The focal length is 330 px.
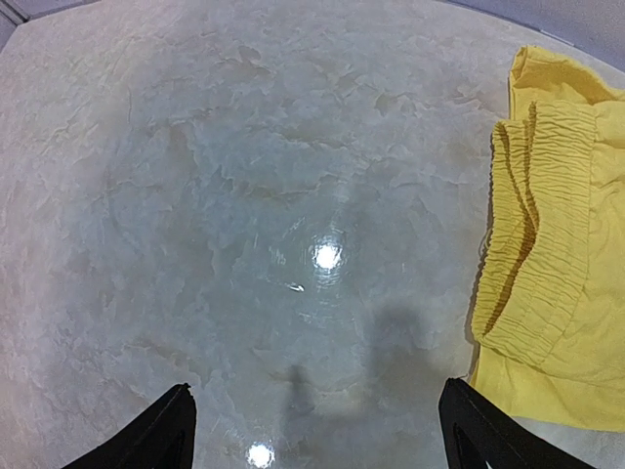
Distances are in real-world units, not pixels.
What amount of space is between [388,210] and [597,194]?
0.153 meters

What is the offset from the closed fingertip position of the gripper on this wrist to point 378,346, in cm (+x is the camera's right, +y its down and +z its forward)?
(4.2, 2.3, 11.9)

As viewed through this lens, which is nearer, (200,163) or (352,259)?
(352,259)

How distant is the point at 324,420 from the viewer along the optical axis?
0.207m

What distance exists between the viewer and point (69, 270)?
0.255m

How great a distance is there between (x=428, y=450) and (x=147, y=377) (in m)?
0.220

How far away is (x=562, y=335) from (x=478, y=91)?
0.647 ft

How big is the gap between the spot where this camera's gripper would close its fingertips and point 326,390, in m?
0.130

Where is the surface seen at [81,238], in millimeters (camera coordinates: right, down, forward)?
(-217, 5, 259)

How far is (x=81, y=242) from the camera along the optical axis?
0.258m

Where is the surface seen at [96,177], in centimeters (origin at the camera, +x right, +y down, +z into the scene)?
(-20.8, -5.3, 26.9)

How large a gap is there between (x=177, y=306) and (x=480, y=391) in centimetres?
22.2

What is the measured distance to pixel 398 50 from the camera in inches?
9.94

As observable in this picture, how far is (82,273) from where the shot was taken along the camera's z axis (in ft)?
0.828

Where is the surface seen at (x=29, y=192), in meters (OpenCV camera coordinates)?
(-0.325, -0.046, 0.283)

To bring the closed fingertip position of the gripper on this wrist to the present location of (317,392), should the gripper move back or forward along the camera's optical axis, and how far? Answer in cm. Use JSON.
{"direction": "forward", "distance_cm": 11.8}

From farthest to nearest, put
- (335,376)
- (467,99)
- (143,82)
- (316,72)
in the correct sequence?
(143,82)
(316,72)
(467,99)
(335,376)

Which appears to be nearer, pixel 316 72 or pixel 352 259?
pixel 352 259

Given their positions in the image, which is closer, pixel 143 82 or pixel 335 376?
pixel 335 376

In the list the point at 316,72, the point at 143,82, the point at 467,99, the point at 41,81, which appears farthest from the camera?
the point at 41,81

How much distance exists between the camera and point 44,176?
0.927ft

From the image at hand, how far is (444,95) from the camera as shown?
0.786 ft

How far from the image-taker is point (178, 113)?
26.8 centimetres

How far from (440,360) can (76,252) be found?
320 millimetres

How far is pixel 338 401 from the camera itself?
0.208 metres

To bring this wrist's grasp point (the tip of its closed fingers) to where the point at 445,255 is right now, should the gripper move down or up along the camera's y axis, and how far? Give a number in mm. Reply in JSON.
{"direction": "up", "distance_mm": 37}

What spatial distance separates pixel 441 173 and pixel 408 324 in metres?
0.110
